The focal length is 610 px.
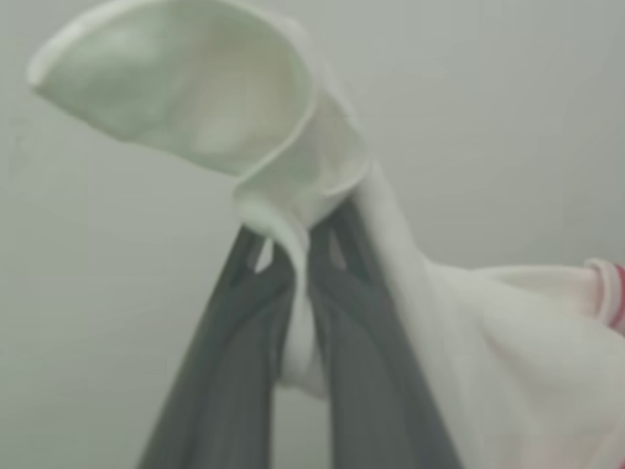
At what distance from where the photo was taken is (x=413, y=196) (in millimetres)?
509

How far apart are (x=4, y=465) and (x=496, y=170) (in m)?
0.452

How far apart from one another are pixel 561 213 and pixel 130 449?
0.421 metres

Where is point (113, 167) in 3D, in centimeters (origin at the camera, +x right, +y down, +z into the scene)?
(-13.9, -4.7, 42.3)

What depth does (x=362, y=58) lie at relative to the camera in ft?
1.488

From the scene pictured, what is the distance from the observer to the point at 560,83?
525 mm

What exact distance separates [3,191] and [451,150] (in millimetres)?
340

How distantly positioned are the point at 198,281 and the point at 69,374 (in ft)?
0.374

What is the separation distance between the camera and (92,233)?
0.435m

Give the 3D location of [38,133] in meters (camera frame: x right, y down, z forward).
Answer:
(-0.182, -0.068, 0.400)

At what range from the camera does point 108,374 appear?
477mm

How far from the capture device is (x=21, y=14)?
14.69 inches

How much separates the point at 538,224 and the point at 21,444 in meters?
0.460

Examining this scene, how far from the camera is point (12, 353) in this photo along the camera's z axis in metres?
0.449

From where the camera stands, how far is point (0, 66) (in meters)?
0.379

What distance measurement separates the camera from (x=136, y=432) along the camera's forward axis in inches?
19.75

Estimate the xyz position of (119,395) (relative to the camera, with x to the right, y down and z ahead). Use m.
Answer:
(-0.147, 0.120, 0.485)
